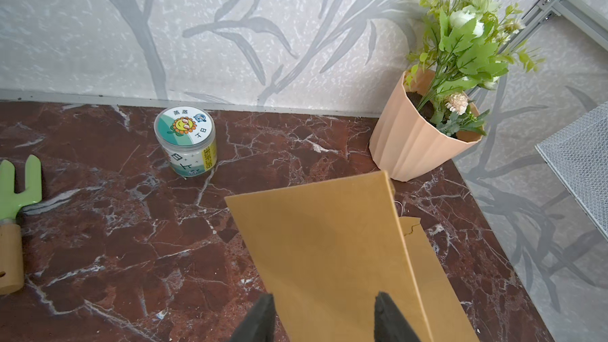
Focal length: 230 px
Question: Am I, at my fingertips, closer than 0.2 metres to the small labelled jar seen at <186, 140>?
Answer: no

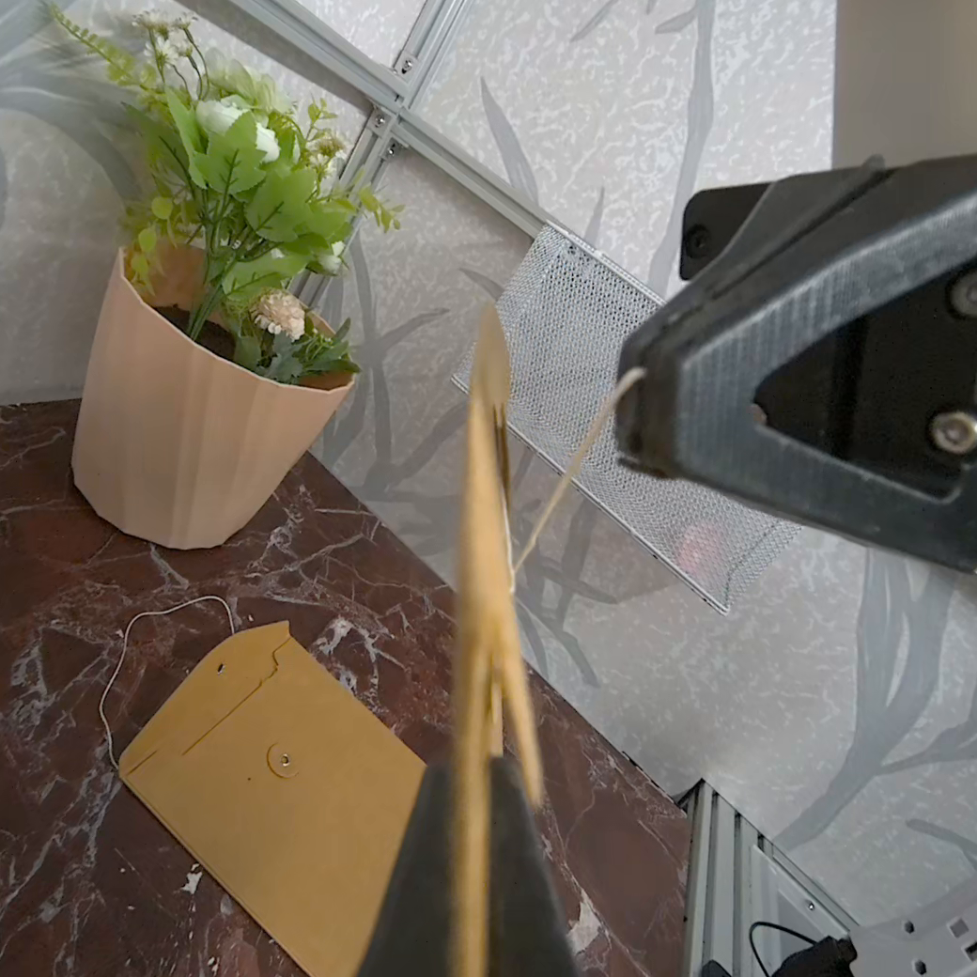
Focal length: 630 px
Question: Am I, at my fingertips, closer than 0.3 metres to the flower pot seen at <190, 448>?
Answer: no

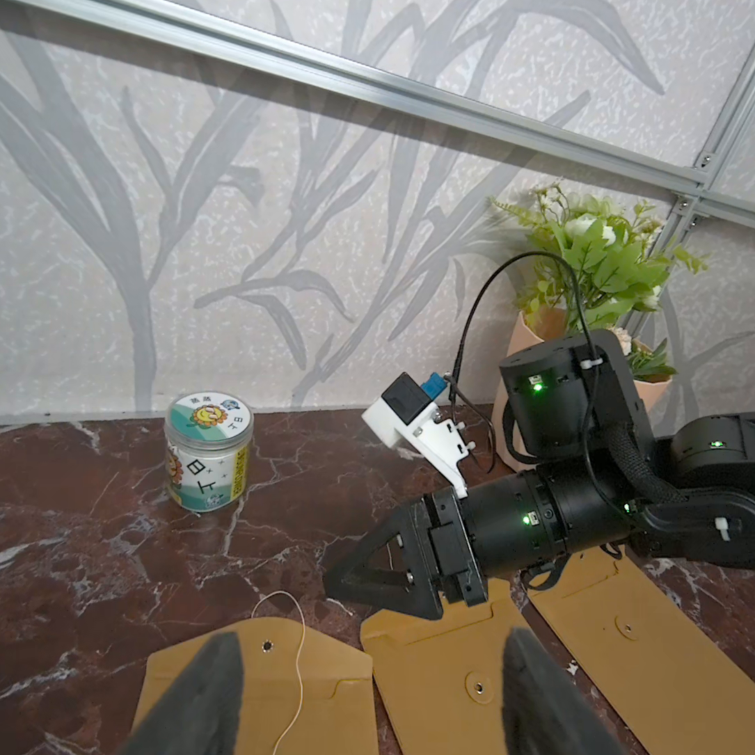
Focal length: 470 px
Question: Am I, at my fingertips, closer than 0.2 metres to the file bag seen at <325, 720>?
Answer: no

